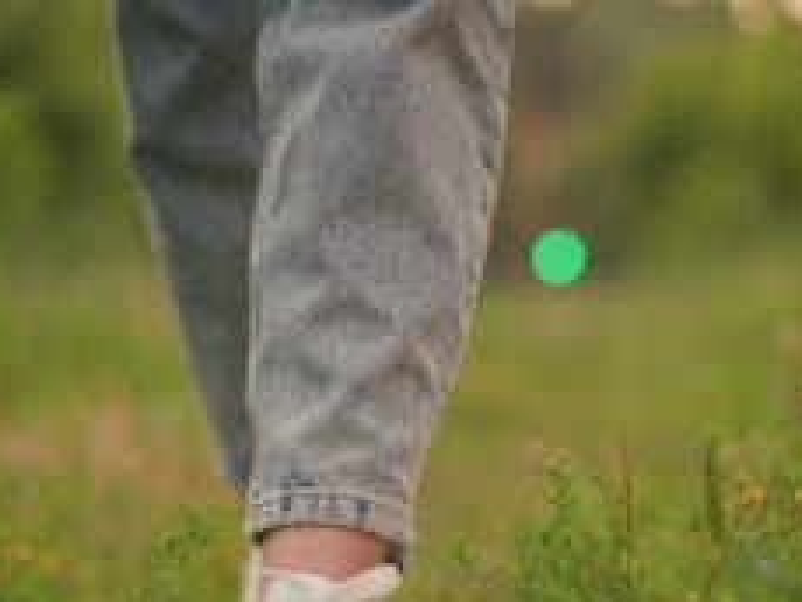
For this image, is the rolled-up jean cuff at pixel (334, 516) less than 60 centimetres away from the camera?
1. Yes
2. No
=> 2. No
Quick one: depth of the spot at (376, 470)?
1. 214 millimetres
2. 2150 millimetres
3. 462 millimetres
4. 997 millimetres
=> 4. 997 millimetres
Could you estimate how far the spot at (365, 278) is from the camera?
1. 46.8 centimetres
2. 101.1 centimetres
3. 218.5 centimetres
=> 2. 101.1 centimetres
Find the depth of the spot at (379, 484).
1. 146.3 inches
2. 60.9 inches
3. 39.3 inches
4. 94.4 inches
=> 3. 39.3 inches
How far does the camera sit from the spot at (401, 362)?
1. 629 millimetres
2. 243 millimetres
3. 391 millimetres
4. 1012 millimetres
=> 4. 1012 millimetres
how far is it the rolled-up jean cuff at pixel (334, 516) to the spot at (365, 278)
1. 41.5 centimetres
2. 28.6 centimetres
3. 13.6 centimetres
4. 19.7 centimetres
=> 3. 13.6 centimetres
